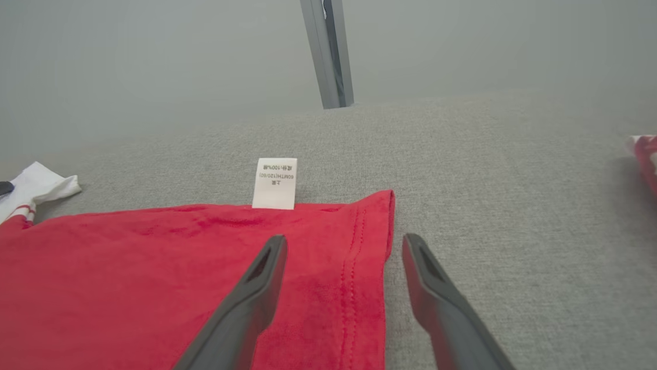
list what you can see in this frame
Red fabric with a white printed label, a bit of white cloth at the left, a red and white item at the right edge, two dark gripper fingers, a grey textured surface and a metallic post at the top.
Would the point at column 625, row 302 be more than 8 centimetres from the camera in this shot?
Yep
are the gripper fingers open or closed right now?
They're open, with a gap between them.
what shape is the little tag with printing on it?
It's roughly rectangular.
